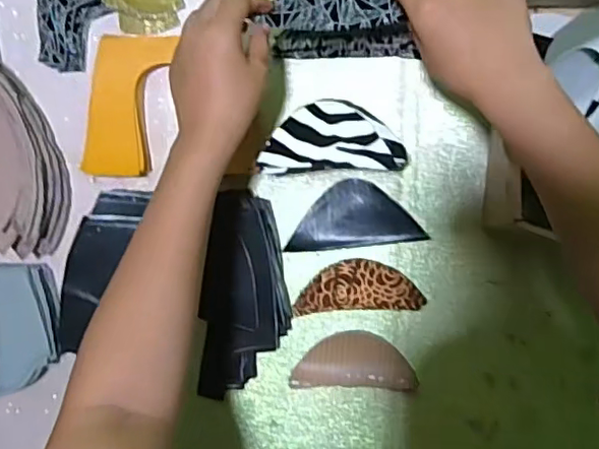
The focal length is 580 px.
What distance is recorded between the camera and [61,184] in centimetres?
56.4

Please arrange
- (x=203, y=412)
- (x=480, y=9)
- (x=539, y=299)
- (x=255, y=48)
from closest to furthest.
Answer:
(x=480, y=9) < (x=255, y=48) < (x=539, y=299) < (x=203, y=412)

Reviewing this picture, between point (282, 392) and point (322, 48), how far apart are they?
325 mm

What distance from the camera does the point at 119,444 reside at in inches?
12.64

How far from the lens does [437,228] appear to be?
0.533 metres

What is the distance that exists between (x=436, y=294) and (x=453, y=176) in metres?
0.111

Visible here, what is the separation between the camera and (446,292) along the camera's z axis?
0.531 meters

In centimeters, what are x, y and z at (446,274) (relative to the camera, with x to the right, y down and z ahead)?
(13.8, 4.7, 53.1)

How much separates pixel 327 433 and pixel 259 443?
67 mm

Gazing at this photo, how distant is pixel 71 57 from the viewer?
0.572 meters

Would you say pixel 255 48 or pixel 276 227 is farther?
pixel 276 227

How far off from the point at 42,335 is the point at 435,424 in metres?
0.374

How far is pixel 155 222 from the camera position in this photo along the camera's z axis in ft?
1.289

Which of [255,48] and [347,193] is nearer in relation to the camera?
[255,48]

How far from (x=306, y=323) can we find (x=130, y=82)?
0.900 feet

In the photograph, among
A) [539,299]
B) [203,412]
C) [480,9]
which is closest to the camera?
[480,9]

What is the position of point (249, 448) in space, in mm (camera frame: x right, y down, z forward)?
(-48, 218, 551)

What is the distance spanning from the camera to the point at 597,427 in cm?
50.5

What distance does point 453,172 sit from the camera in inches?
20.90

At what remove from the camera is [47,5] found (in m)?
0.558

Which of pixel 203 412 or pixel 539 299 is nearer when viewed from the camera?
pixel 539 299

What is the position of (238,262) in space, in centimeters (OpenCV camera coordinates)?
(-5.4, 3.5, 52.6)

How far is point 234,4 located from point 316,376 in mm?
324
